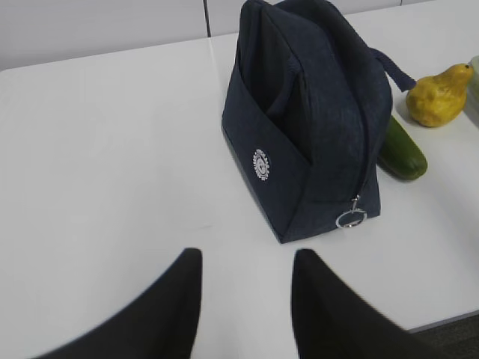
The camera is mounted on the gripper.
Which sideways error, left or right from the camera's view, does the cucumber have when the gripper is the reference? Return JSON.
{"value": "right"}
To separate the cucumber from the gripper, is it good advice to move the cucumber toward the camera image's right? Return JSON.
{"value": "yes"}
